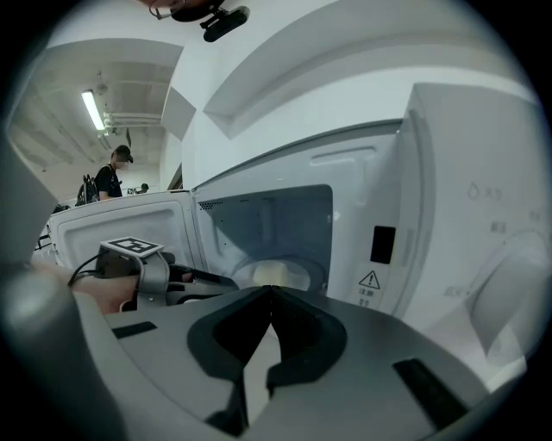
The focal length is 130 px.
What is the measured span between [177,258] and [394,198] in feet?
1.138

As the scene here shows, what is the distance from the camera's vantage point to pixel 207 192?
0.203 metres

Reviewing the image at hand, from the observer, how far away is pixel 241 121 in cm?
54.7

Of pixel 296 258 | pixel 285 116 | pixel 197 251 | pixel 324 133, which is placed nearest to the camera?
pixel 324 133

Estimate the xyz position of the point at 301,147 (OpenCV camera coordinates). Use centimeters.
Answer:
(1.8, -4.9, 8.1)

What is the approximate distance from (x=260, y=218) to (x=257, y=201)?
5.7 cm

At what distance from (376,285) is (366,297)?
0.012 metres

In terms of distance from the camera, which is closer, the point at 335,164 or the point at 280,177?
the point at 335,164

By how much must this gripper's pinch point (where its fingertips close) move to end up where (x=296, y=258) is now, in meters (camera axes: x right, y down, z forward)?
(0.061, 0.048, 0.224)

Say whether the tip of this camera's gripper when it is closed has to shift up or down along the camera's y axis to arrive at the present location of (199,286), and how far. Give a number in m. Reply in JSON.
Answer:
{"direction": "down", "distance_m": 0.031}

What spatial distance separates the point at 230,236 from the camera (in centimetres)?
34.1

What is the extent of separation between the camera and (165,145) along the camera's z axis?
1789 millimetres

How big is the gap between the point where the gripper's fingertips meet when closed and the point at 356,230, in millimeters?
81

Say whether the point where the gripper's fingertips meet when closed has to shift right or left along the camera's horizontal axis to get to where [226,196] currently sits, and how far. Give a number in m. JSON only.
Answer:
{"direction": "left", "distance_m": 0.056}

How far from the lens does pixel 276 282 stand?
0.701 feet

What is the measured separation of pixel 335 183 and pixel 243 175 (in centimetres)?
9.1

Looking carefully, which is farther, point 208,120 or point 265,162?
point 208,120

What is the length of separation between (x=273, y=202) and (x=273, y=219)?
55mm

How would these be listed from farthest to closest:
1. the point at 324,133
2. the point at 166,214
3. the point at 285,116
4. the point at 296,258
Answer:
the point at 285,116, the point at 296,258, the point at 166,214, the point at 324,133

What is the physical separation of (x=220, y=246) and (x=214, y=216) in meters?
0.081

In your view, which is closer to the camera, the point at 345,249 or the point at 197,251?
the point at 345,249

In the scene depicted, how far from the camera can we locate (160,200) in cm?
20.9

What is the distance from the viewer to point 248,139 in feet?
1.743

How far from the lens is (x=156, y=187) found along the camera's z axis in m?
2.874

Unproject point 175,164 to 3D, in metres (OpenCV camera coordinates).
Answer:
(-1.140, -0.633, 1.209)

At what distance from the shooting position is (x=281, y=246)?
0.437 m

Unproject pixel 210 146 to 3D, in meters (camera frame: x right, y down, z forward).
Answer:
(-0.322, -0.368, 0.563)
